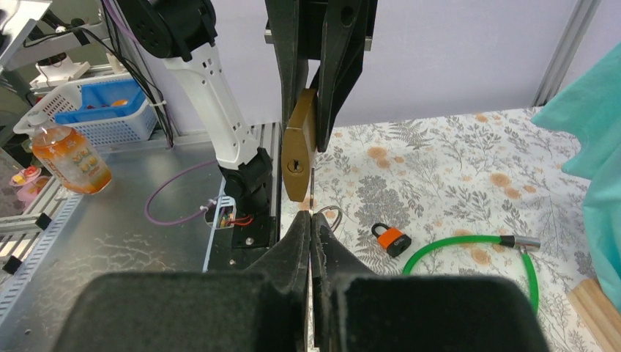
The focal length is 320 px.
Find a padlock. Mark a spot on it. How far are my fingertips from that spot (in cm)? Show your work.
Where the fingertips would meet: pixel (311, 218), depth ≈ 14.9 cm
Padlock: pixel (298, 158), depth ≈ 18.0 cm
Forward = object depth - fingertip depth = 18.0 - 14.9 = 3.1 cm
Right of the fingertips ≈ -0.8 cm
Down from the fingertips ≈ -3.1 cm
Total distance = √(forward² + right² + down²) = √(3.1² + (-0.8)² + (-3.1)²) = 4.5 cm
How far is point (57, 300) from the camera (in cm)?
55.3
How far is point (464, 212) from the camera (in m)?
0.604
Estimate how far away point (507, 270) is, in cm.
51.5
